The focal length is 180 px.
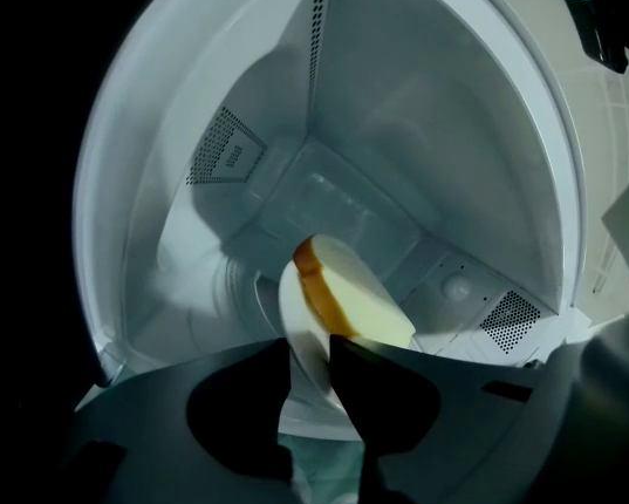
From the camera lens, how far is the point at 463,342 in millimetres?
161

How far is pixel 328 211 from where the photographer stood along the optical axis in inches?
12.04

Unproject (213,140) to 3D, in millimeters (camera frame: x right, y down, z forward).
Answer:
(-66, -75, 96)

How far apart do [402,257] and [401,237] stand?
4.1 centimetres

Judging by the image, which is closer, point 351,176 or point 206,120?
point 206,120

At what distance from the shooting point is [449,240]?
25.3 centimetres

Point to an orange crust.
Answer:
(322,291)

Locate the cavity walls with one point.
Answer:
(401, 135)

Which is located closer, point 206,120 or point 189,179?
point 206,120

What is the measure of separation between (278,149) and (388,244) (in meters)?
0.26

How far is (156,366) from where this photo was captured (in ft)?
0.20

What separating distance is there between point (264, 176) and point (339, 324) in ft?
0.73

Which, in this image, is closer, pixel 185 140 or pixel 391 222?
pixel 185 140

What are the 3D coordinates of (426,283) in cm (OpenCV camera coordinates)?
(18.3, 5.0, 25.9)

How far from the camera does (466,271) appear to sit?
207 millimetres

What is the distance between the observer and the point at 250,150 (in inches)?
6.41

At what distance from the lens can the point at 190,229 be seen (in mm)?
124

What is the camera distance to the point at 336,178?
0.931 feet

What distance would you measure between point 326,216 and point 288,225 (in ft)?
0.22

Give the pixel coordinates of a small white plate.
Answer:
[295,320]
